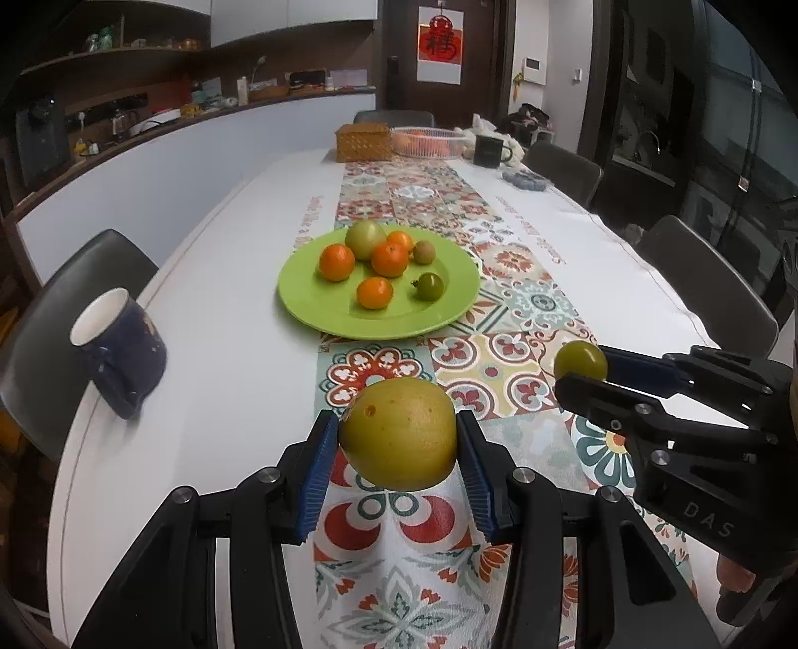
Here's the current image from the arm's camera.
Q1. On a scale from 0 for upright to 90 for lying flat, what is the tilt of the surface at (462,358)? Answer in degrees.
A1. 90 deg

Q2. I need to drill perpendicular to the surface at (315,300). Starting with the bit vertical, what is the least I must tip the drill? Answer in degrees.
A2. 21 deg

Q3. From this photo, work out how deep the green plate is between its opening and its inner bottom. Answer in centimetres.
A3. 1.6 cm

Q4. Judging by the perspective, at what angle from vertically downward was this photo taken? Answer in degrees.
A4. 47 deg

